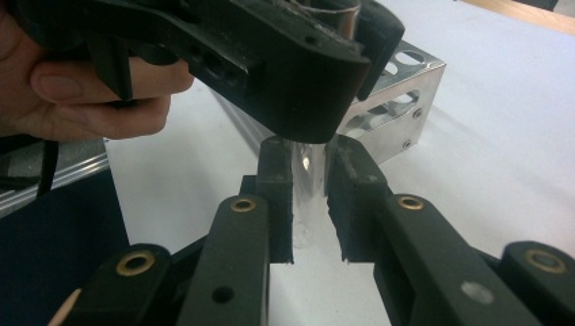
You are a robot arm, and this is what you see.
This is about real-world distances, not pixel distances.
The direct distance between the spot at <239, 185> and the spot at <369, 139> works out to 10.4 cm.
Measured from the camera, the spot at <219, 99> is 30.6 cm away.
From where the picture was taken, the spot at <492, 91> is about 28.1 cm away.
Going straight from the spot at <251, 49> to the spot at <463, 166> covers 22.1 cm.
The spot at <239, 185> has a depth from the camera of 23.1 cm.
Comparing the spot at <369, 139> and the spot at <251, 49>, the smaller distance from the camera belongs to the spot at <251, 49>.
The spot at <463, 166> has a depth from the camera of 22.5 cm.
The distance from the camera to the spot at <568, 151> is 22.7 cm.
